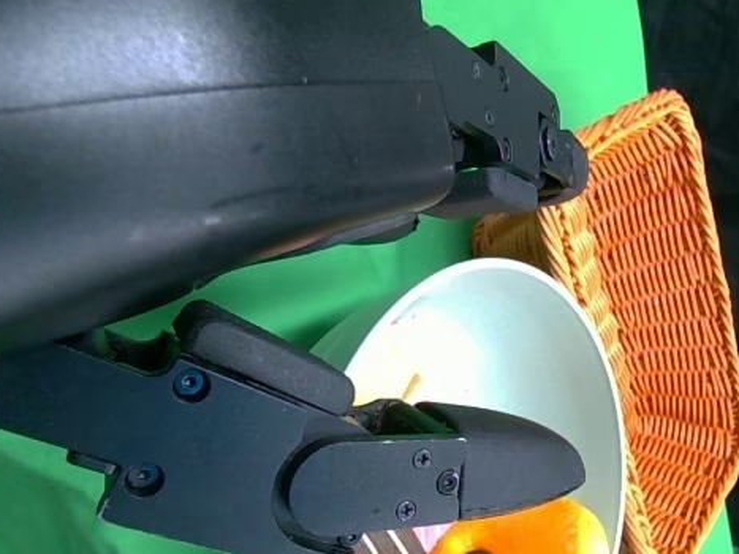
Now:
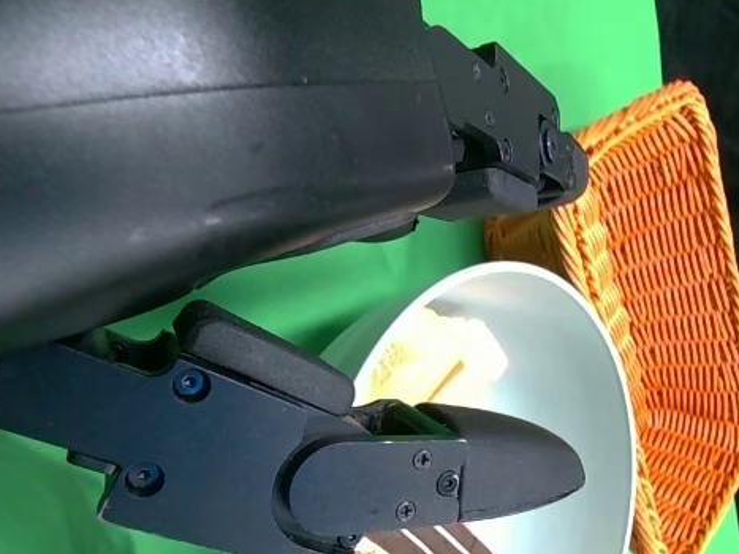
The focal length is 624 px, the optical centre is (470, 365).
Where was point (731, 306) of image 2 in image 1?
[719, 312]
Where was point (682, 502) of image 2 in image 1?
[673, 508]
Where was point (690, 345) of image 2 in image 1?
[679, 352]
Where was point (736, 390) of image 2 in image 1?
[725, 395]
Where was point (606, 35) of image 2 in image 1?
[592, 45]
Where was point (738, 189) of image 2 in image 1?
[724, 195]
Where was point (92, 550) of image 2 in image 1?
out of view
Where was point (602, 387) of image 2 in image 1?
[591, 393]
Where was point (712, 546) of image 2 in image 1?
[703, 553]
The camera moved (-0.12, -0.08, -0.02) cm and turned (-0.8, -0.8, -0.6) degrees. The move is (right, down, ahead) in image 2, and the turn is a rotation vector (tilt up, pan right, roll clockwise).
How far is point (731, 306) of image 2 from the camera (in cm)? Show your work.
Same point in image 1: (719, 312)
Lens distortion: small
Corrected for the turn = (719, 312) rotated by (0.8, 0.8, 0.6) degrees = (730, 306)
Shift in x = 730 − 731 = -1 px, too small to triangulate
Estimated depth ≈ 46.1 cm
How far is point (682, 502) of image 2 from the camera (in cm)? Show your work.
Same point in image 1: (673, 508)
Lens distortion: small
Corrected for the turn = (673, 508) rotated by (0.8, 0.8, 0.6) degrees = (681, 502)
Shift in x = 681 − 682 = -1 px, too small to triangulate
Estimated depth ≈ 45.0 cm
